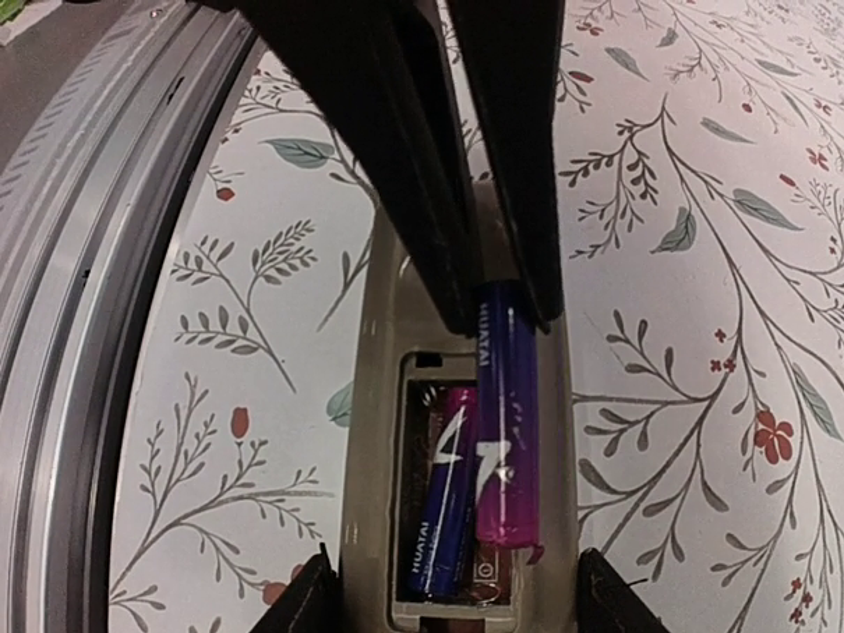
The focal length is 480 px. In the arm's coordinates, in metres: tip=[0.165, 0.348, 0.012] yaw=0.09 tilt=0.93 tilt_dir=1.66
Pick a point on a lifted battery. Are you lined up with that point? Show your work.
Lifted battery: at (502, 418)
Where the gripper would land if it went straight down: (454, 574)
Error right in the image ≈ 0.008 m
Error up in the image ≈ 0.024 m
Image right, in the arm's axes = (cos(yaw), sin(yaw)) = (cos(0.09), sin(0.09)) = (0.996, 0.090)
Image up, in the arm's axes = (-sin(yaw), cos(yaw)) = (-0.090, 0.996)
Move = error right * image right + error up * image up = 0.008 * (0.996, 0.090) + 0.024 * (-0.090, 0.996) = (0.006, 0.025) m
Goal = tip + move = (0.165, 0.348) + (0.006, 0.025) = (0.171, 0.373) m
Length of the move = sqrt(0.006^2 + 0.025^2) = 0.026 m
Lined up (within 0.02 m)? 0.026 >= 0.02, so no
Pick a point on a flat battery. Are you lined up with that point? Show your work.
Flat battery: at (440, 522)
Where the gripper would land if it went straight down: (454, 574)
Error right in the image ≈ -0.002 m
Error up in the image ≈ 0.011 m
Image right, in the arm's axes = (cos(yaw), sin(yaw)) = (cos(0.09), sin(0.09)) = (0.996, 0.090)
Image up, in the arm's axes = (-sin(yaw), cos(yaw)) = (-0.090, 0.996)
Move = error right * image right + error up * image up = -0.002 * (0.996, 0.090) + 0.011 * (-0.090, 0.996) = (-0.003, 0.011) m
Goal = tip + move = (0.165, 0.348) + (-0.003, 0.011) = (0.162, 0.359) m
Length of the move = sqrt((-0.003)^2 + 0.011^2) = 0.011 m
Lined up (within 0.02 m)? 0.011 < 0.02, so yes
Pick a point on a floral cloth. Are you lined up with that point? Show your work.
Floral cloth: at (698, 349)
Where the gripper would land if it went straight down: (454, 574)
Error right in the image ≈ 0.071 m
Error up in the image ≈ 0.055 m
Image right, in the arm's axes = (cos(yaw), sin(yaw)) = (cos(0.09), sin(0.09)) = (0.996, 0.090)
Image up, in the arm's axes = (-sin(yaw), cos(yaw)) = (-0.090, 0.996)
Move = error right * image right + error up * image up = 0.071 * (0.996, 0.090) + 0.055 * (-0.090, 0.996) = (0.066, 0.061) m
Goal = tip + move = (0.165, 0.348) + (0.066, 0.061) = (0.231, 0.409) m
Length of the move = sqrt(0.066^2 + 0.061^2) = 0.090 m
Lined up (within 0.02 m)? 0.090 >= 0.02, so no
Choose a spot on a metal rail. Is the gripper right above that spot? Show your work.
Metal rail: at (84, 279)
Where the gripper would land if it went straight down: (454, 574)
Error right in the image ≈ -0.136 m
Error up in the image ≈ 0.089 m
Image right, in the arm's axes = (cos(yaw), sin(yaw)) = (cos(0.09), sin(0.09)) = (0.996, 0.090)
Image up, in the arm's axes = (-sin(yaw), cos(yaw)) = (-0.090, 0.996)
Move = error right * image right + error up * image up = -0.136 * (0.996, 0.090) + 0.089 * (-0.090, 0.996) = (-0.143, 0.076) m
Goal = tip + move = (0.165, 0.348) + (-0.143, 0.076) = (0.022, 0.424) m
Length of the move = sqrt((-0.143)^2 + 0.076^2) = 0.162 m
Lined up (within 0.02 m)? 0.162 >= 0.02, so no
